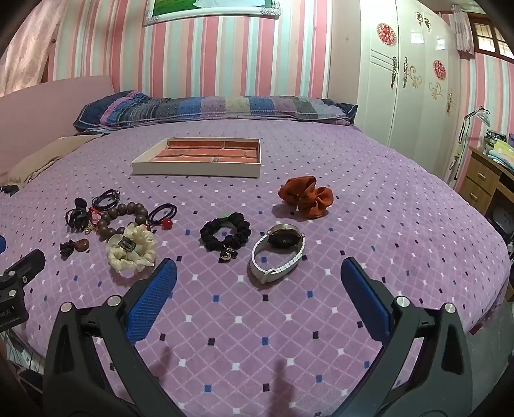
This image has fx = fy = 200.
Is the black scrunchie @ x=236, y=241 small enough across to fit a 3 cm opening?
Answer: No.
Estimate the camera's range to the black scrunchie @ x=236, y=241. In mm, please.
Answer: 246
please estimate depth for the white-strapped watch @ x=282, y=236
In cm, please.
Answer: 25
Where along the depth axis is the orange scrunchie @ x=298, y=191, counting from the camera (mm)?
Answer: 299
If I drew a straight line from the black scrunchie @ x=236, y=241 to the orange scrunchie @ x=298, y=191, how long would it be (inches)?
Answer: 5
